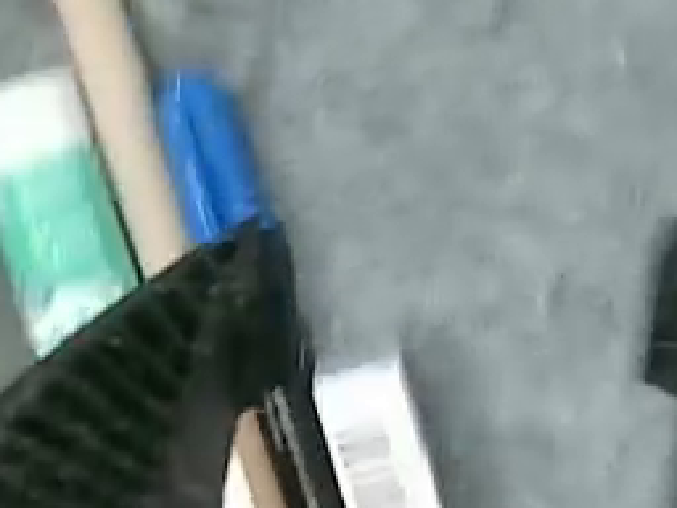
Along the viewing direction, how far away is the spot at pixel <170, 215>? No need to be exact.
20 cm.
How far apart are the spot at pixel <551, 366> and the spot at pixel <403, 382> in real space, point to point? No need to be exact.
3 cm.
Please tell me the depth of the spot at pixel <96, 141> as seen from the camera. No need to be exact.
21 cm.
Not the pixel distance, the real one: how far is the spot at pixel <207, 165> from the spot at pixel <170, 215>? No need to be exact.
1 cm.
